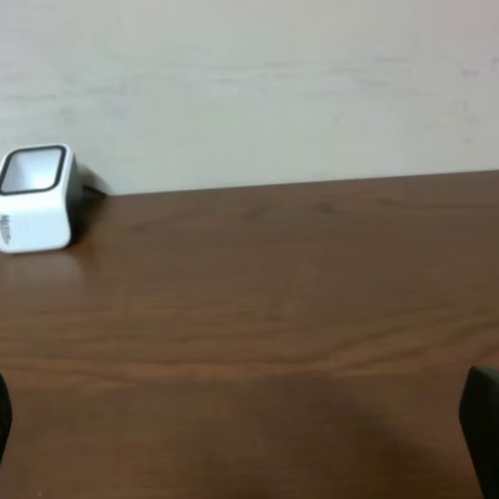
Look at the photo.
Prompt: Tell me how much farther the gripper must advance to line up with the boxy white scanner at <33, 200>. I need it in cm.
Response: 38.6 cm

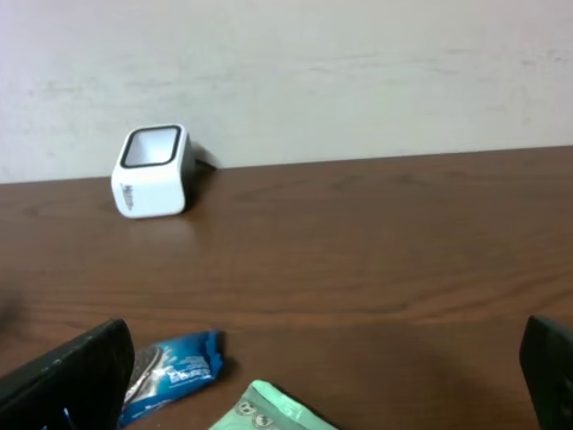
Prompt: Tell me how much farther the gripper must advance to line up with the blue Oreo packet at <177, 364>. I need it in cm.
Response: 12.6 cm

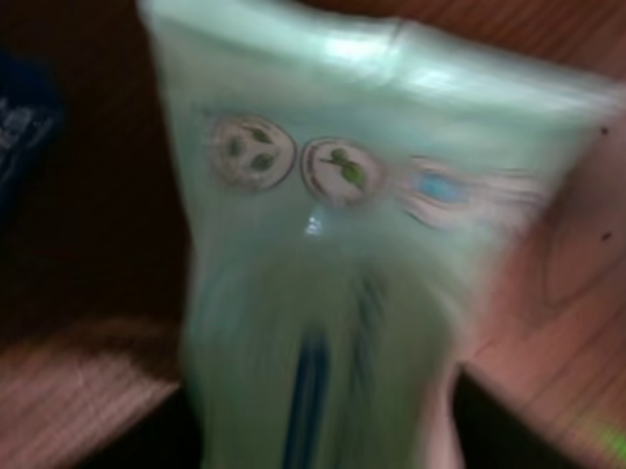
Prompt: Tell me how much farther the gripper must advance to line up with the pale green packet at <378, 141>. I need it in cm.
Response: 6.7 cm

